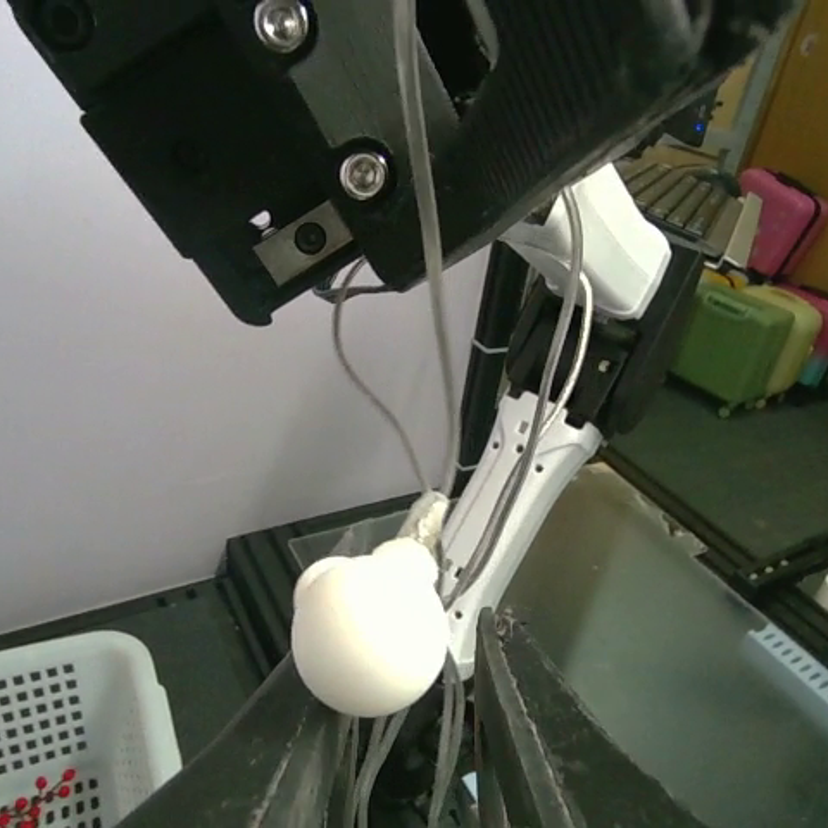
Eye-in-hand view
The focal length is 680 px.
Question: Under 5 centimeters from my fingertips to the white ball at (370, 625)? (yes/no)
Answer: yes

